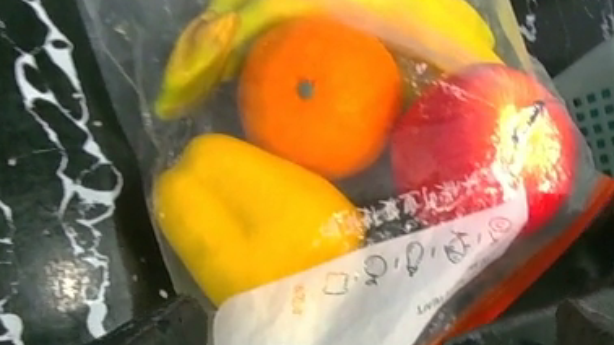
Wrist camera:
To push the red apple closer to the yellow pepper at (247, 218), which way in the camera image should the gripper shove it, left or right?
Left.

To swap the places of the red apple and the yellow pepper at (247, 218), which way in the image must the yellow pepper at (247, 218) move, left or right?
Right.

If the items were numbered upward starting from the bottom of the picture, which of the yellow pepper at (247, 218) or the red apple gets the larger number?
The red apple.

